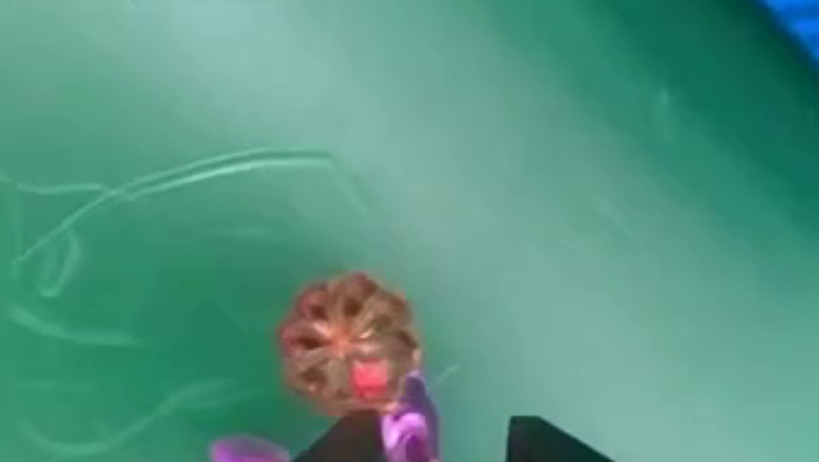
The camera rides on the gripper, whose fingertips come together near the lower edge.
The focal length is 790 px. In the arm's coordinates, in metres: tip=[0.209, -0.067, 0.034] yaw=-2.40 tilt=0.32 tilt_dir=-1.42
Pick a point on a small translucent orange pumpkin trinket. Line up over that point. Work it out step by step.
Small translucent orange pumpkin trinket: at (331, 382)
Where the gripper would land: (410, 403)
Error right in the picture: about -0.014 m
Error up in the picture: about 0.004 m
Picture right, in the arm's axes = (cos(yaw), sin(yaw)) = (cos(-2.40), sin(-2.40)) = (-0.737, -0.675)
Picture up, in the arm's axes = (-sin(yaw), cos(yaw)) = (0.675, -0.737)
Move = error right * picture right + error up * picture up = -0.014 * (-0.737, -0.675) + 0.004 * (0.675, -0.737) = (0.013, 0.007) m
Target = tip + move = (0.209, -0.067) + (0.013, 0.007) = (0.222, -0.060) m
Distance to move = sqrt(0.013^2 + 0.007^2) = 0.015 m
Lined up already (within 0.02 m)? 0.015 < 0.02, so yes
